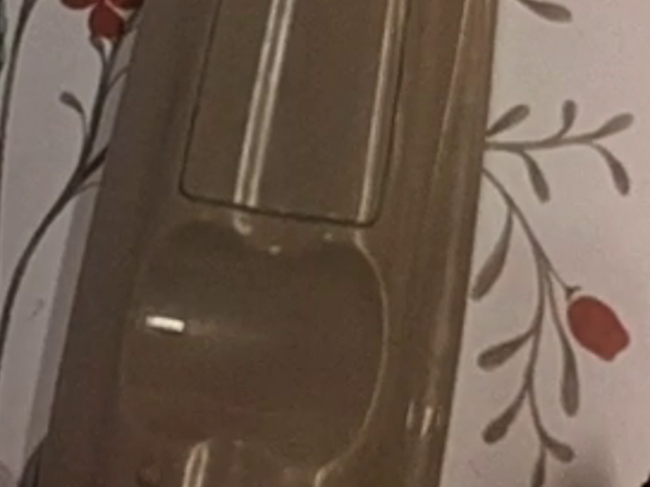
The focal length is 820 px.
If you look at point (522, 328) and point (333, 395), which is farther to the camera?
point (522, 328)

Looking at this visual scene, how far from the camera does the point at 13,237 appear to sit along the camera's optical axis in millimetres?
116

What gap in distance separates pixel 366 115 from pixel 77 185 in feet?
0.156

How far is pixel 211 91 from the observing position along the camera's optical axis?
97 millimetres

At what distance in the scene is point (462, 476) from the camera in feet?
0.363

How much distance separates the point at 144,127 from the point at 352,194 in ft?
0.091

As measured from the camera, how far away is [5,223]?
0.117m

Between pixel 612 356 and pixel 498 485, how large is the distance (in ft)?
0.081

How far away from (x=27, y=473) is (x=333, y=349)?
0.052 meters

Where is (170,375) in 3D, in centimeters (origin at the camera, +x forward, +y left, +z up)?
(9.1, 1.7, -1.5)

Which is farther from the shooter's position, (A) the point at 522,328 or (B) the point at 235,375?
(A) the point at 522,328

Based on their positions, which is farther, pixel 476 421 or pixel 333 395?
pixel 476 421

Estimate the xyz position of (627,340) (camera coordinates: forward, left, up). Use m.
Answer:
(0.114, -0.044, -0.015)

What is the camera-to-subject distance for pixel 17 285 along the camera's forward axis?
4.53 inches

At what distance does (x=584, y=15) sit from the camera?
0.122 m

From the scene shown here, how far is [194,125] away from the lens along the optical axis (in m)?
0.096

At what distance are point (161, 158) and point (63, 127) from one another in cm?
3.1

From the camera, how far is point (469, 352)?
114 mm

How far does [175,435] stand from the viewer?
9.0 cm

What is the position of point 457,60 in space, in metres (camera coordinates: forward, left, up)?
(0.099, -0.017, 0.023)
